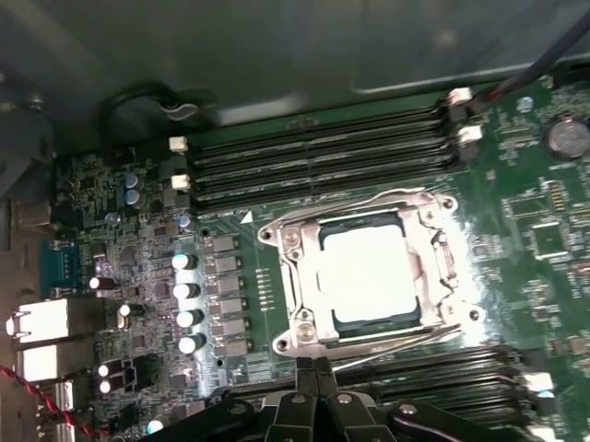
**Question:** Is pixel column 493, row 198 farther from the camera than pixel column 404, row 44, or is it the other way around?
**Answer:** pixel column 493, row 198

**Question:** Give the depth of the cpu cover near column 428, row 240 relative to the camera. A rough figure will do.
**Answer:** around 18 centimetres

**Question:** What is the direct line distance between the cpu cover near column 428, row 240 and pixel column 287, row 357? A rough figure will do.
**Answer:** around 9 centimetres

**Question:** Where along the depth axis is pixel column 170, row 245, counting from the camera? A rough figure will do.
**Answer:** around 19 centimetres

